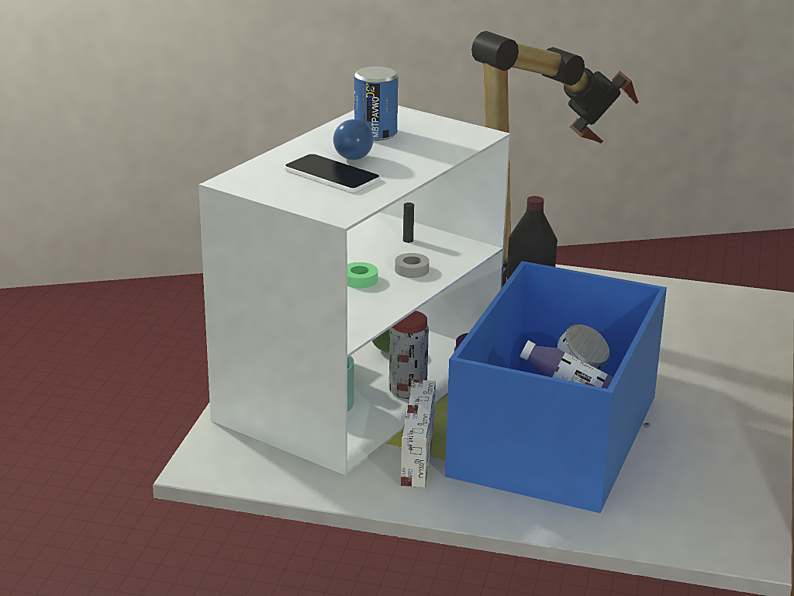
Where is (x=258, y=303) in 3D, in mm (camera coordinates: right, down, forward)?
(-222, 9, 2365)

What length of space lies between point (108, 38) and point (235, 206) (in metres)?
2.34

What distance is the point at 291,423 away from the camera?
2.43 metres

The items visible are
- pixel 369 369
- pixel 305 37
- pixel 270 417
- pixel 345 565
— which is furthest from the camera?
pixel 305 37

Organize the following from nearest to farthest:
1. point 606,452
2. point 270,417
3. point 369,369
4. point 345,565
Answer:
point 606,452, point 270,417, point 369,369, point 345,565

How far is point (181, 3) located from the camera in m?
4.47

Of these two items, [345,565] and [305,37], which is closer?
[345,565]

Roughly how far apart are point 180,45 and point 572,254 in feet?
4.96

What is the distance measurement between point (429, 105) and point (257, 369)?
2496 millimetres

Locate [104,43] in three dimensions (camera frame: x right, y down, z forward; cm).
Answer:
(-88.8, -77.1, 448.0)

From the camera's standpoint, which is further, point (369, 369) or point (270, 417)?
point (369, 369)

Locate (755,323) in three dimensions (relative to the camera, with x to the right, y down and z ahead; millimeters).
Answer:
(701, 51, 2887)

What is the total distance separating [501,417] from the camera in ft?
7.58

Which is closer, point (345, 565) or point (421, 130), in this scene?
point (421, 130)

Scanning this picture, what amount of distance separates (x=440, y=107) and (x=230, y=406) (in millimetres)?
2471

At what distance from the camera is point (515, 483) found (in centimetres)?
235.6

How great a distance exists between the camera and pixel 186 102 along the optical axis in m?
4.62

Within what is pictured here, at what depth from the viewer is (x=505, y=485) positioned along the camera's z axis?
2.36 metres

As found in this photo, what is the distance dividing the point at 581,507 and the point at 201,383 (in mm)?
2119

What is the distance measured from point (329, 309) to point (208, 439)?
37.3cm

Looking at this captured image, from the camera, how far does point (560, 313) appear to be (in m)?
2.62

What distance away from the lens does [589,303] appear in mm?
2591

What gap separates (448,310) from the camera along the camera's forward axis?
2.78m
